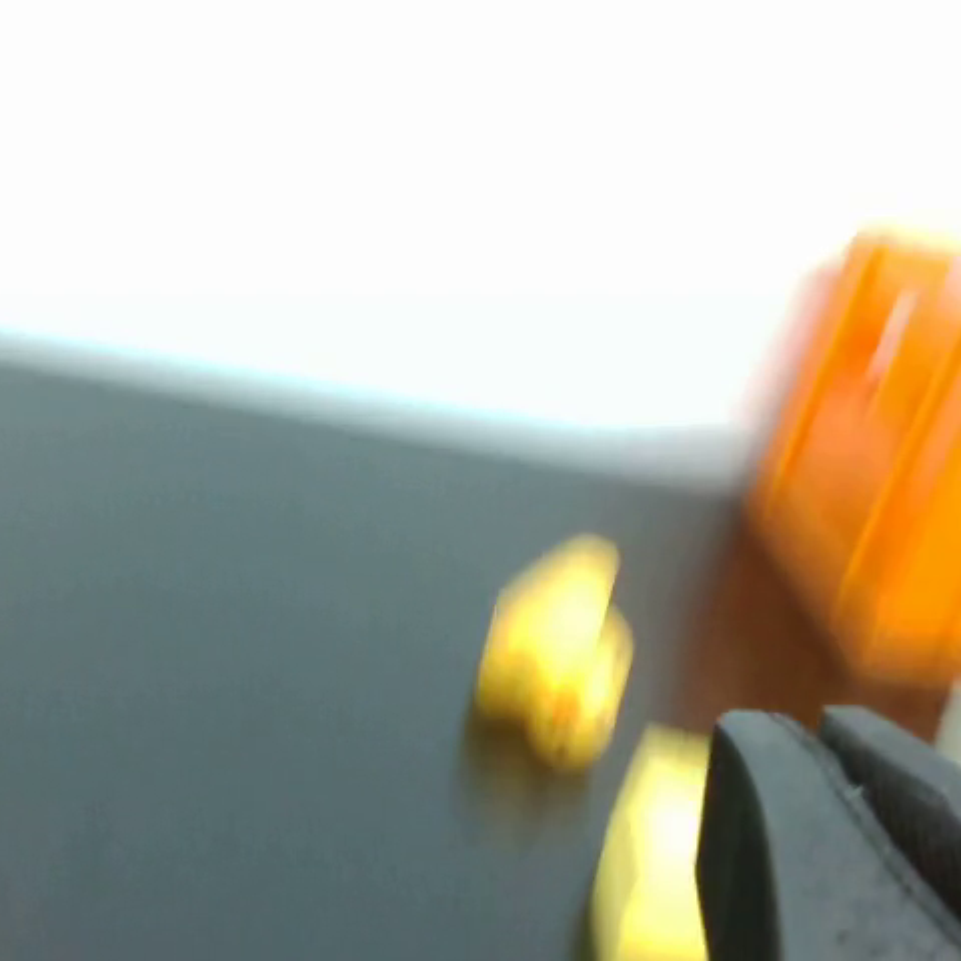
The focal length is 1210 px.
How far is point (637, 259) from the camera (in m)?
0.578
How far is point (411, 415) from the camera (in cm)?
60.8
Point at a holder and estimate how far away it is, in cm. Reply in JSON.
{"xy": [887, 481], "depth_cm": 48.3}
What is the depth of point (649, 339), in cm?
59.8
